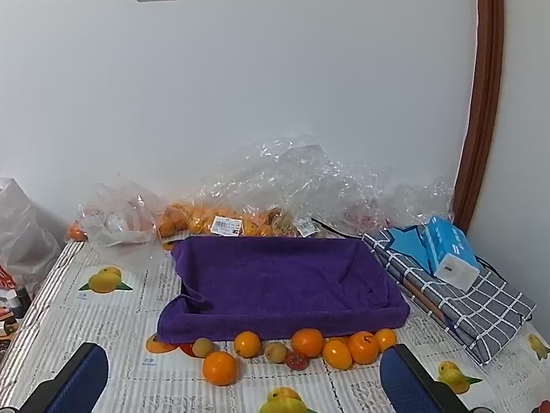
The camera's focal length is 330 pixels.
For the white bag near (5, 244) to get to the purple towel near (272, 287), it must be dragged across the image to the right.
Which way the white bag near (5, 244) moves to reach the smaller tangerine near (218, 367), left or right in the image: right.
Vertical direction of the smaller tangerine from the white bag near (5, 244) in the frame: down
